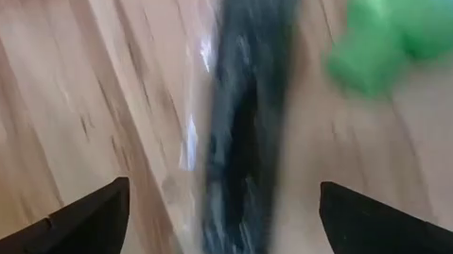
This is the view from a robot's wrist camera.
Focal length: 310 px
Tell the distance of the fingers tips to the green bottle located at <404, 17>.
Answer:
3 in
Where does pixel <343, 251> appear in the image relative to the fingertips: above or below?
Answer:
below
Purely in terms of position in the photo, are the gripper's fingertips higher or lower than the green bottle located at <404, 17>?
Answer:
lower
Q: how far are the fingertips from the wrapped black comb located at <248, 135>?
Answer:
1 in
